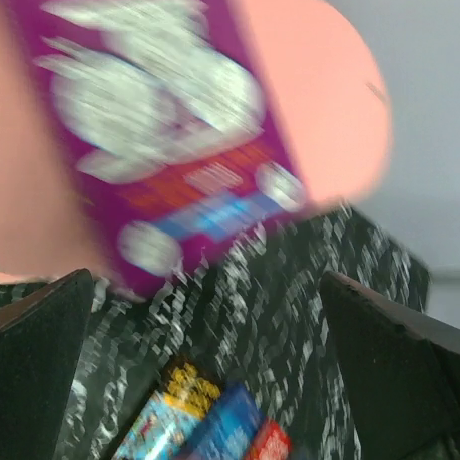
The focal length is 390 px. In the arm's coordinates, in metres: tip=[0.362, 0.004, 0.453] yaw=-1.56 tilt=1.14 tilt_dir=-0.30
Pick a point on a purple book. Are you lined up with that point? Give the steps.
Purple book: at (145, 77)
Where the gripper would land, going straight down: (149, 282)
Offset right in the picture ≈ -0.011 m
Offset up in the picture ≈ 0.104 m
Picture right, in the arm's axes = (cos(yaw), sin(yaw)) = (cos(-1.56), sin(-1.56)) = (0.011, -1.000)
Picture up, in the arm's axes = (-sin(yaw), cos(yaw)) = (1.000, 0.011)
Move = offset right × picture right + offset up × picture up = -0.011 × (0.011, -1.000) + 0.104 × (1.000, 0.011) = (0.104, 0.012) m
Target = tip + move = (0.362, 0.004) + (0.104, 0.012) = (0.466, 0.016) m
Length of the move = √(0.104² + 0.012²) = 0.105 m
Lined up (within 0.02 m)? 0.105 ≥ 0.02, so no
